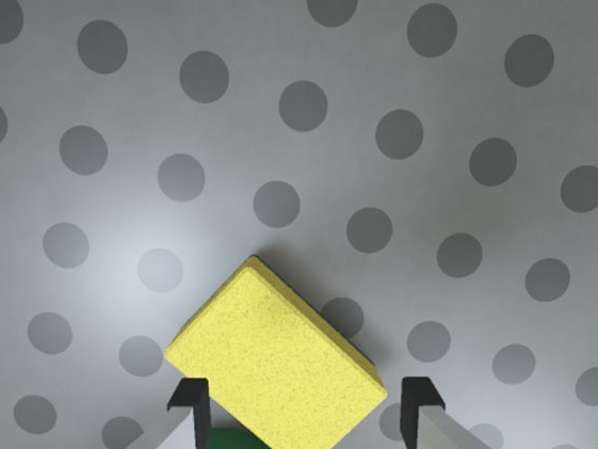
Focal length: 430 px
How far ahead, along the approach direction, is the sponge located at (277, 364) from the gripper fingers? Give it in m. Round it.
~0.07 meters
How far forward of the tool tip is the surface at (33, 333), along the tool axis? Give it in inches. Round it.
~4 inches
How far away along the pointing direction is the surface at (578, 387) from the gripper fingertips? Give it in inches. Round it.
~4 inches
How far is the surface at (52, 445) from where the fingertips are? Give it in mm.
~205 millimeters
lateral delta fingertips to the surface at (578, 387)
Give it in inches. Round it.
7 inches to the right
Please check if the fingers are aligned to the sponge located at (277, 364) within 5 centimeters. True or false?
true
